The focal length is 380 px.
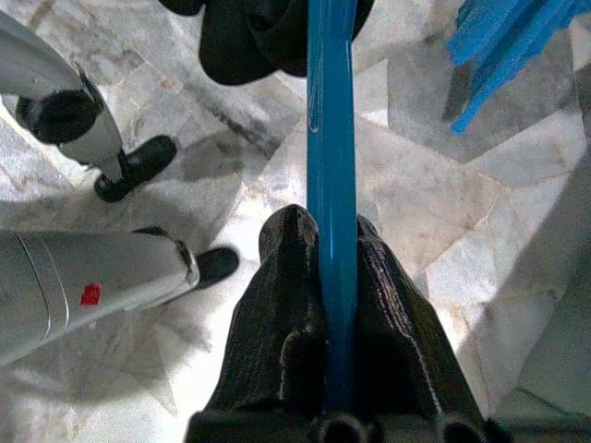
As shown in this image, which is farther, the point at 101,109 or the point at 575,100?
the point at 575,100

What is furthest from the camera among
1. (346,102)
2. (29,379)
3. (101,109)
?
(29,379)

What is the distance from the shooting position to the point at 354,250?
0.069 meters

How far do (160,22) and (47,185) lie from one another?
425 millimetres

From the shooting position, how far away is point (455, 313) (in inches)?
31.09

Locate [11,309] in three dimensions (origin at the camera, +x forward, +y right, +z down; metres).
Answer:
(0.213, -0.163, 0.051)

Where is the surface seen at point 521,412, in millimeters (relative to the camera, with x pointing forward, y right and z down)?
(705, 427, 364)

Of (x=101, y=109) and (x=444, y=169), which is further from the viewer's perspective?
(x=444, y=169)

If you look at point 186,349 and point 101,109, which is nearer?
point 101,109

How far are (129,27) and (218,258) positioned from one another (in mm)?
550

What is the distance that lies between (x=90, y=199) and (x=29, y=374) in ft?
1.144

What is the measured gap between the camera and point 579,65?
33.68 inches

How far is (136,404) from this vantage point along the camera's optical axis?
27.64 inches

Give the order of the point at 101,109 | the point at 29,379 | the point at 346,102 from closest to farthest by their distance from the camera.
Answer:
the point at 346,102
the point at 101,109
the point at 29,379

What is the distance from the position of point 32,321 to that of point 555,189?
37.67 inches

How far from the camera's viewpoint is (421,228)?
799 mm

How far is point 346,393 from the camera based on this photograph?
64 mm

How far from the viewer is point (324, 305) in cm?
6.5

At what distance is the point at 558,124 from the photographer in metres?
0.838

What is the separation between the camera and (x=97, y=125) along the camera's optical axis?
1.561ft

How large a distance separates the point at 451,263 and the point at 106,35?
89.6 centimetres

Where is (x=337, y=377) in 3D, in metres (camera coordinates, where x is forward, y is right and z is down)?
(0.064, 0.007, 0.027)

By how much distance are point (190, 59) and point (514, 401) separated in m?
0.973
